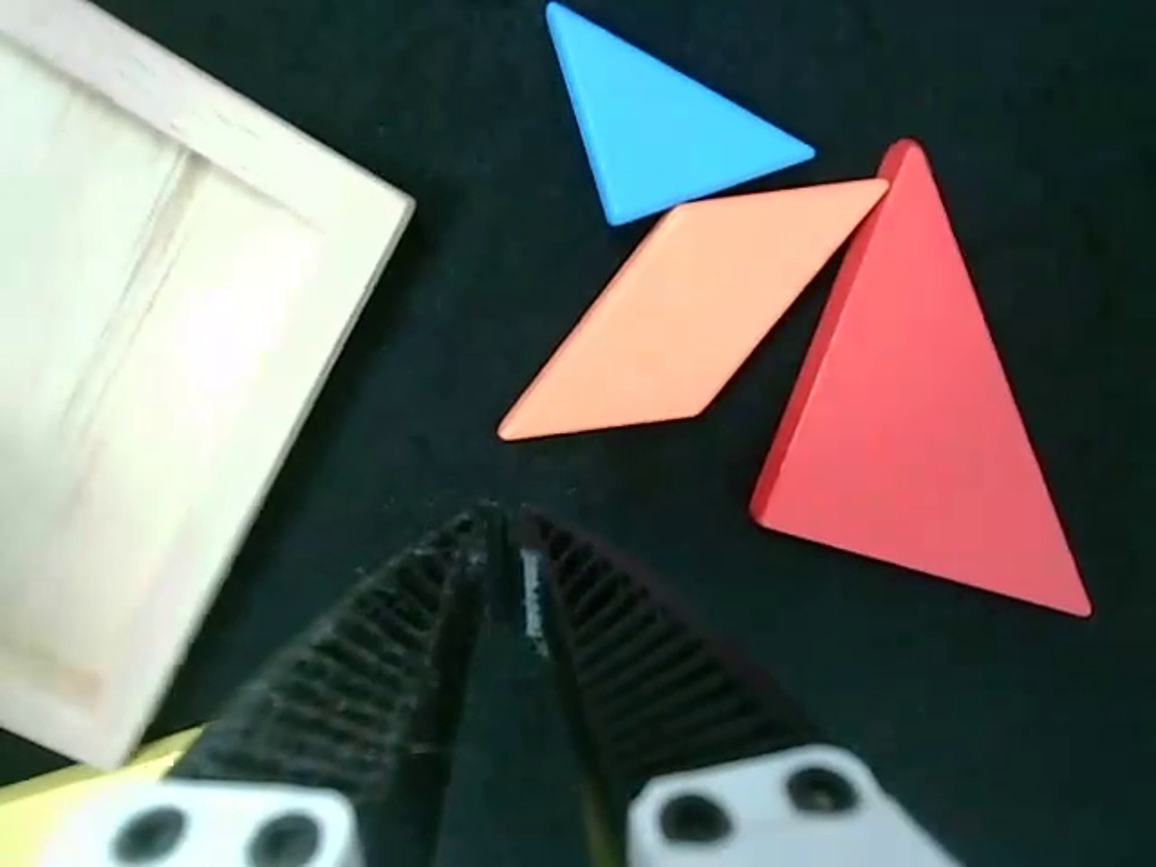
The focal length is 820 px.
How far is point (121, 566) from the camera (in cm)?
15.1
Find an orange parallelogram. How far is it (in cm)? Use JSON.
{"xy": [698, 306], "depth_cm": 14.1}
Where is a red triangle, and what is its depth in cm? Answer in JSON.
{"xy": [911, 396], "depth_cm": 14.9}
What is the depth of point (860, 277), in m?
0.143
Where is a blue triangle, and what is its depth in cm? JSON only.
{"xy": [661, 129], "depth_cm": 13.5}
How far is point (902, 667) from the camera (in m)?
0.166
